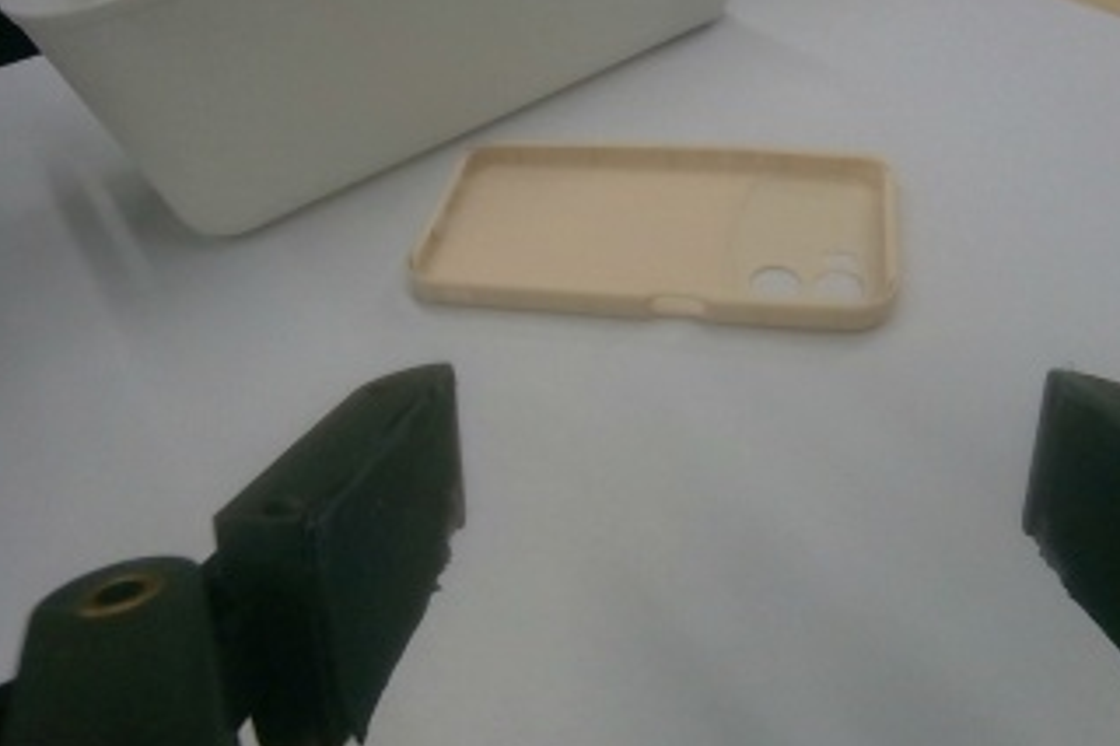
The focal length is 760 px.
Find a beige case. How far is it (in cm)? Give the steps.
Location: (719, 236)
Edges: (430, 222), (895, 245)
Span in pixels = √((895 − 430)² + (245 − 222)²) = 466 px
Actual span ≈ 16.6 cm
Depth = focal length × actual span / span in pixels = 760 × 16.6 / 466 = 27.1 cm
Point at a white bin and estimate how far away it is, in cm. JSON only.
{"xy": [274, 57], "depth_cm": 25.6}
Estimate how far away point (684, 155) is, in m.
0.30
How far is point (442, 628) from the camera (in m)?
0.19
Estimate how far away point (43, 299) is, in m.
0.28
